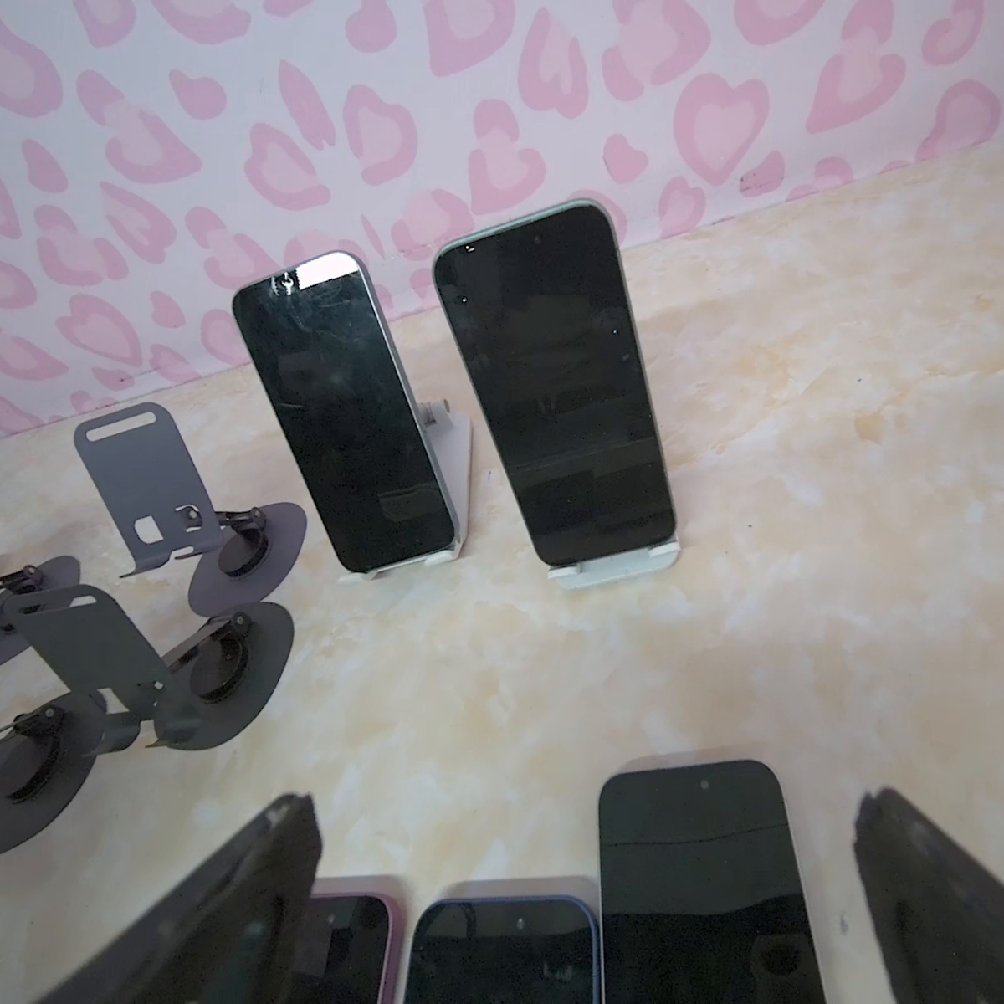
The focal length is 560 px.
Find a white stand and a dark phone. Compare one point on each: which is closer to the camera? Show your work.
White stand: at (650, 559), depth ≈ 27.8 cm
Dark phone: at (706, 918), depth ≈ 19.0 cm
Depths: 19.0 < 27.8
Closer: dark phone
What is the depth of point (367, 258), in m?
0.52
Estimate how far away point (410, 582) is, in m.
0.33
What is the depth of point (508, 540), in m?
0.33
